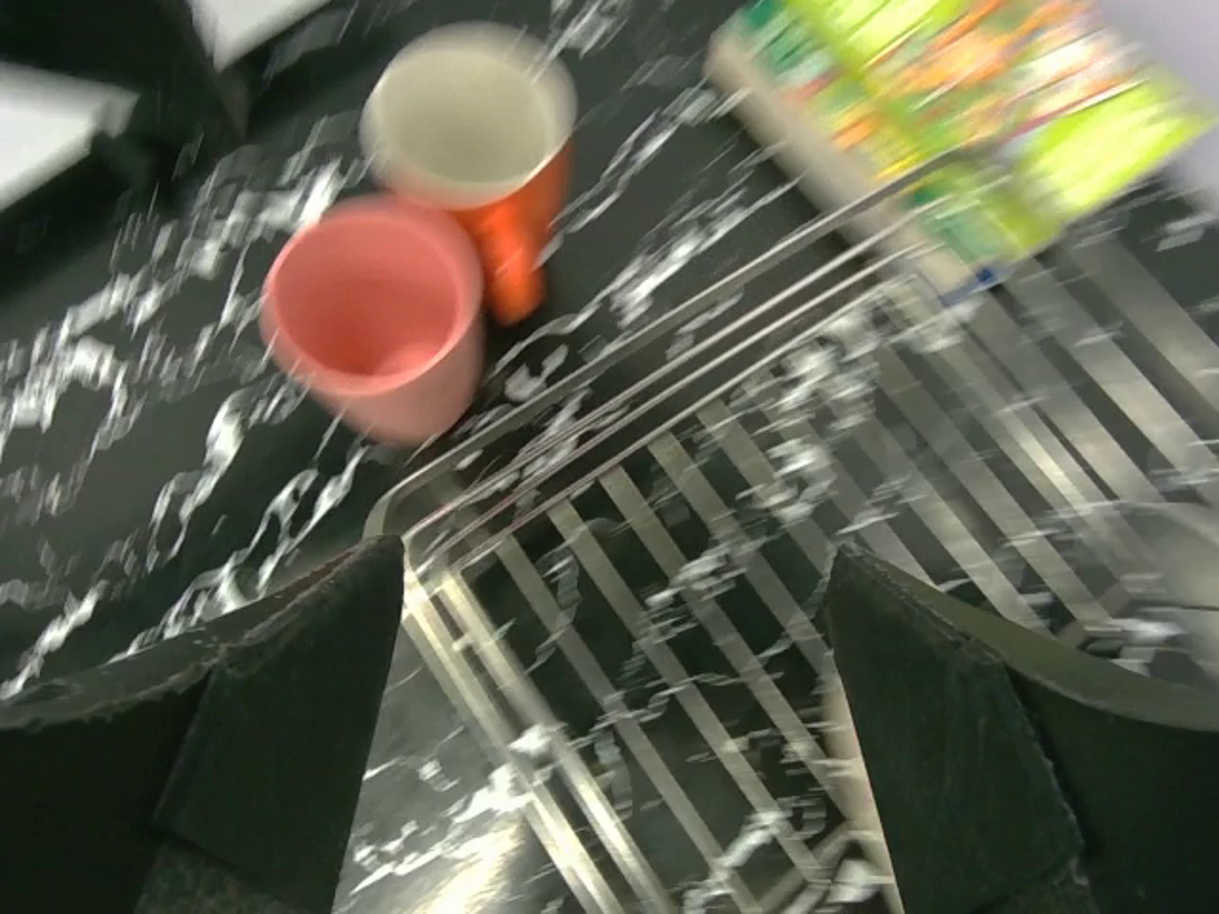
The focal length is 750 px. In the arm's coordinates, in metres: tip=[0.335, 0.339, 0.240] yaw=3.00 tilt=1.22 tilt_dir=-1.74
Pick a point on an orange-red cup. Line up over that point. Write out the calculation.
Orange-red cup: pixel (467, 122)
Where the gripper would land: (581, 662)
Gap right in the image ≈ -0.060 m
Gap up in the image ≈ 0.247 m
Image right, in the arm's axes = (cos(yaw), sin(yaw)) = (cos(3.00), sin(3.00)) = (-0.990, 0.141)
Image up, in the arm's axes = (-sin(yaw), cos(yaw)) = (-0.141, -0.990)
Move = gap right · image right + gap up · image up = -0.060 · (-0.990, 0.141) + 0.247 · (-0.141, -0.990) = (0.025, -0.253) m
New position = tip + move = (0.335, 0.339) + (0.025, -0.253) = (0.360, 0.086) m
Length of the move = √(0.025² + (-0.253)²) = 0.254 m
Lined up to begin with (within 0.02 m)? 0.254 ≥ 0.02, so no
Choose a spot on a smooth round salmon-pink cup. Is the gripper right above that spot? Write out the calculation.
Smooth round salmon-pink cup: pixel (374, 294)
Where the gripper would land: (581, 662)
Gap right in the image ≈ -0.098 m
Gap up in the image ≈ 0.158 m
Image right, in the arm's axes = (cos(yaw), sin(yaw)) = (cos(3.00), sin(3.00)) = (-0.990, 0.141)
Image up, in the arm's axes = (-sin(yaw), cos(yaw)) = (-0.141, -0.990)
Move = gap right · image right + gap up · image up = -0.098 · (-0.990, 0.141) + 0.158 · (-0.141, -0.990) = (0.075, -0.170) m
New position = tip + move = (0.335, 0.339) + (0.075, -0.170) = (0.410, 0.169) m
Length of the move = √(0.075² + (-0.170)²) = 0.186 m
Lined up (within 0.02 m)? 0.186 ≥ 0.02, so no
